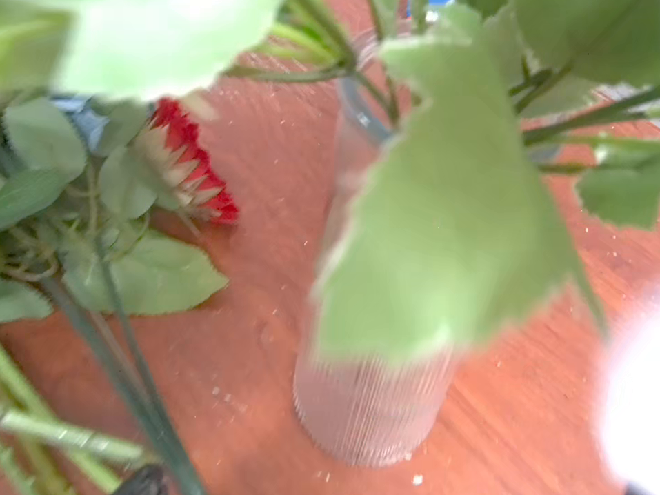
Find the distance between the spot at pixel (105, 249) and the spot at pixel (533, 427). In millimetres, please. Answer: ~274mm.
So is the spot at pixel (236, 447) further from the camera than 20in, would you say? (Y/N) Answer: N.
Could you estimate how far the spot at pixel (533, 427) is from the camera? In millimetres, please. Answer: ~270mm.
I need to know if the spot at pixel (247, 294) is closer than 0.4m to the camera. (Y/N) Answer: Y.
